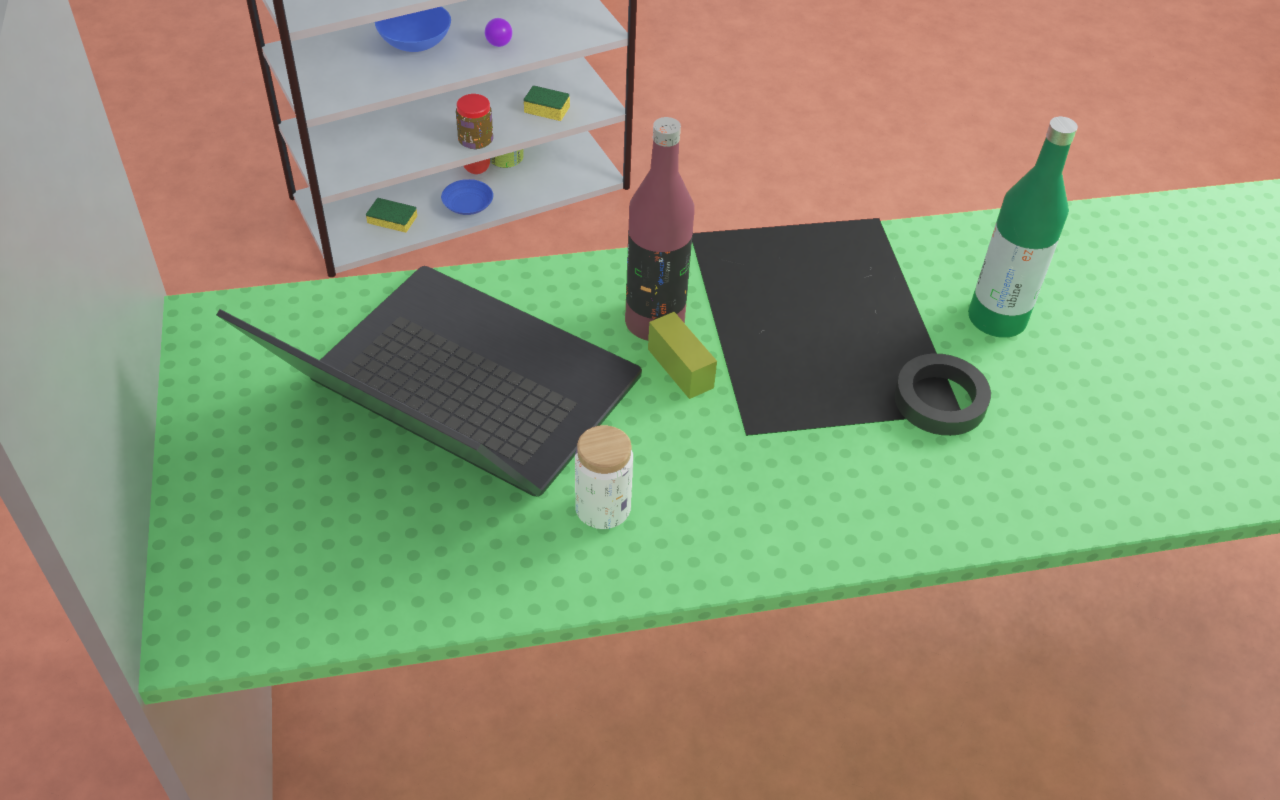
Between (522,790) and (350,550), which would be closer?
(350,550)

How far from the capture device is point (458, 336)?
5.211 ft

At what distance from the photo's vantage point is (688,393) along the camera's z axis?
1545mm

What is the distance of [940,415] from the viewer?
1.513m

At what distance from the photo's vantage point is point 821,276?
66.85 inches

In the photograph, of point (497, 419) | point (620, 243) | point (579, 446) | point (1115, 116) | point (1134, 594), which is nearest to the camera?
point (579, 446)

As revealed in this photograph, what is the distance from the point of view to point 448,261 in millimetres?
2789

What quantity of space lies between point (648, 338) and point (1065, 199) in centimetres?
51.9

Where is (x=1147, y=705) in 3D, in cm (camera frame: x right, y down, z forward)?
(84.1, 50.7, 214.2)

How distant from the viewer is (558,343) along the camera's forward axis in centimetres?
158.7

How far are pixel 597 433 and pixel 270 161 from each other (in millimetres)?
1912

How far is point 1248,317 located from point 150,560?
1373mm

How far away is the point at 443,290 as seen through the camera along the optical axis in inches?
64.59

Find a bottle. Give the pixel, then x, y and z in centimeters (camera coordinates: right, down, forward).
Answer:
[1024, 239], at (45.1, -18.8, 151.7)

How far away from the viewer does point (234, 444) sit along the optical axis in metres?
1.480

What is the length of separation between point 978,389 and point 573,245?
1.444 metres

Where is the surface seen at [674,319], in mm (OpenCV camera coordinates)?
(42, -98, 1570)

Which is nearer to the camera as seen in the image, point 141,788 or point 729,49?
point 141,788
